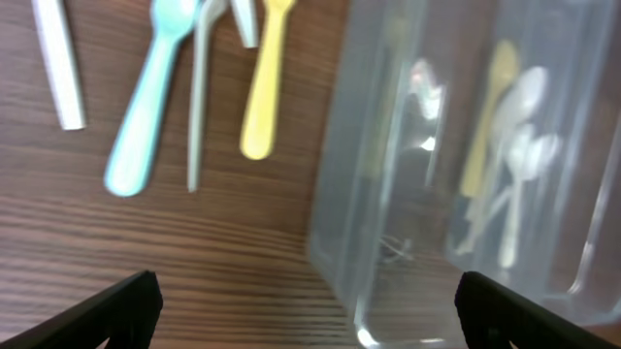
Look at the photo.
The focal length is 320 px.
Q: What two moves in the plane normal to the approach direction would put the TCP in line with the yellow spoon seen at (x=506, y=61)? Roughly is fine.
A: 20 centimeters right, then 4 centimeters up.
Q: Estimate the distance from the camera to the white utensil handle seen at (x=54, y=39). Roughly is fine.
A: 18 centimeters.
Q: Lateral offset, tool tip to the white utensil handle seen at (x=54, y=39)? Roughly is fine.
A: 15 centimeters left.
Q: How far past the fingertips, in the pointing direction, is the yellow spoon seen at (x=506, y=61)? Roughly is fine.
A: 27 centimeters.
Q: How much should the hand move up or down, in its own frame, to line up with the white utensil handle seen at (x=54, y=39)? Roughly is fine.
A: 6 centimeters up.
